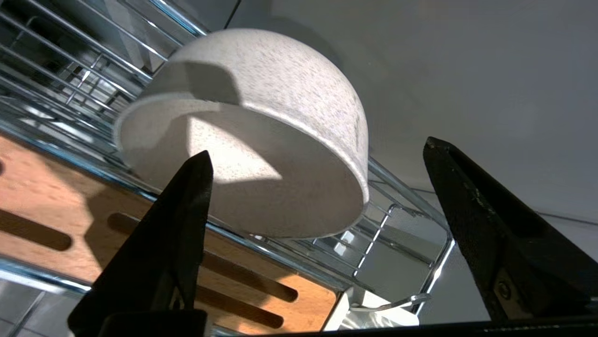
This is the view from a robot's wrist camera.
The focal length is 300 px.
Any idea how far the spot at (55, 266) is from the spot at (223, 280)? (in inches) No need to be exact.
3 inches
Tell me how far into the scene the spot at (75, 282) sits, measured from the camera. (in inches) No need to be exact.
6 inches
Which is the closer of the two, the spot at (223, 280) or the spot at (133, 194)?
the spot at (133, 194)
How far is the spot at (17, 266) from me, looking through this camera? (in inches) No need to be exact.
5 inches
What's the depth of the spot at (55, 266) in this frame? (in inches) No need to be exact.
5 inches
what's the real distance the spot at (133, 194) to the spot at (75, 282)
(in inches) No need to be exact.
2 inches
Give me the range from the camera to the spot at (31, 266). (in inches) No need to be exact.
5 inches
